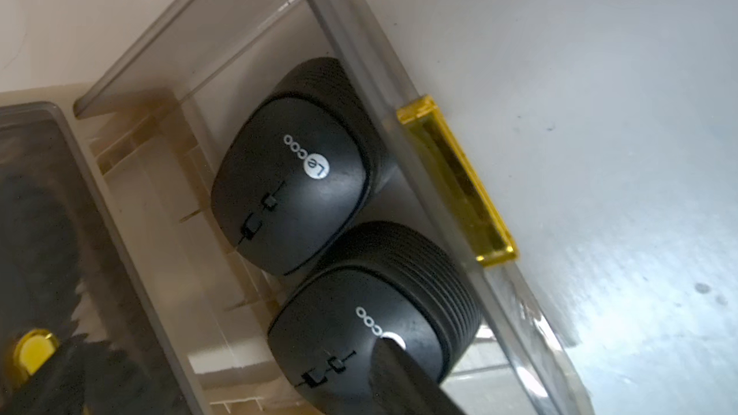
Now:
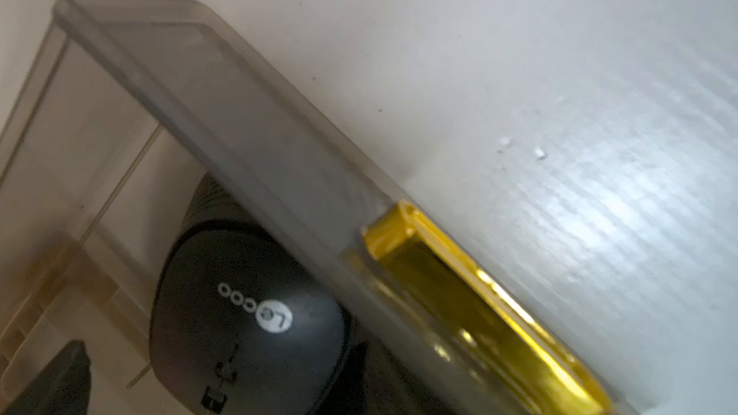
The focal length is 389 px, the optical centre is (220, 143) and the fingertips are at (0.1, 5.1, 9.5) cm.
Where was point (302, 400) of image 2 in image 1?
[314, 241]
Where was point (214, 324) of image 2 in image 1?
[272, 163]
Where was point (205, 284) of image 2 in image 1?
[275, 133]
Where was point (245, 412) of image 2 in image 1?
[269, 241]
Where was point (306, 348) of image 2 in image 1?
[332, 197]
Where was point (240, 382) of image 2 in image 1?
[276, 212]
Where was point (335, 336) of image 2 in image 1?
[354, 193]
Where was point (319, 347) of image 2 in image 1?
[341, 198]
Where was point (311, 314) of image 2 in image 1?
[343, 172]
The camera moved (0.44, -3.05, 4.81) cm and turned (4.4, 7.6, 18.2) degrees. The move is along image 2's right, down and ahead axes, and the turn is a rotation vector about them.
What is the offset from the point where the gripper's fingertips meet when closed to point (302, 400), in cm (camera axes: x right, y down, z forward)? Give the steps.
In image 1: (314, 241)
Lens distortion: small
Without the rotation = (314, 241) rotated by (-4.4, -7.6, -18.2) degrees = (293, 244)
Disparity in y = 244 - 400 = -156 px
Pixels from centre = 244 - 143 = 101 px
Depth = (focal length · move down - pixels from centre · move ahead) / disparity = (389 · (-3.05) - 101 · 4.81) / (-156) = (-1186.45 - 485.81) / (-156) = -1672.26 / (-156) = 10.7 cm
Right of the camera ≈ 2.3 cm
Down from the camera ≈ 6.6 cm
Offset = (right, down, depth) - fingertips = (2.3, 6.6, 10.7) - (0.1, 5.1, 9.5) = (2.2, 1.5, 1.2) cm
Between the fingers? no
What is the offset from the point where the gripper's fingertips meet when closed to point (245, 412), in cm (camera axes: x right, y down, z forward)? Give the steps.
In image 1: (269, 241)
Lens distortion: small
Without the rotation = (269, 241) rotated by (-4.4, -7.6, -18.2) degrees = (252, 259)
Disparity in y = 259 - 412 = -153 px
Pixels from centre = 259 - 143 = 116 px
Depth = (focal length · move down - pixels from centre · move ahead) / disparity = (389 · (-3.05) - 116 · 4.81) / (-153) = (-1186.45 - 557.96) / (-153) = -1744.41 / (-153) = 11.4 cm
Right of the camera ≈ 0.7 cm
Down from the camera ≈ 7.4 cm
Offset = (right, down, depth) - fingertips = (0.7, 7.4, 11.4) - (0.1, 5.1, 9.5) = (0.6, 2.3, 1.9) cm
Between the fingers? no
